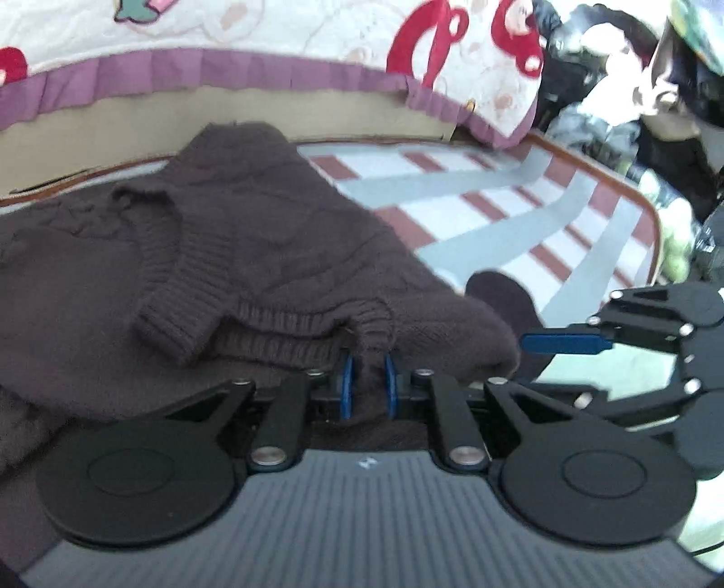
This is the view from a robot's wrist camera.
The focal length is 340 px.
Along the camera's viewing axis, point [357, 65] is 0.392 metres out.
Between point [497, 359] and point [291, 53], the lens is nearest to point [497, 359].
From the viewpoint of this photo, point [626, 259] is 0.539 metres away.
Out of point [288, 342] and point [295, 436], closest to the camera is point [295, 436].
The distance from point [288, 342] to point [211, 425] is 0.087 metres.
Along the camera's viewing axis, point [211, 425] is 0.071 metres out.
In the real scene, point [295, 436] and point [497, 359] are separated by 0.129 metres, point to point.
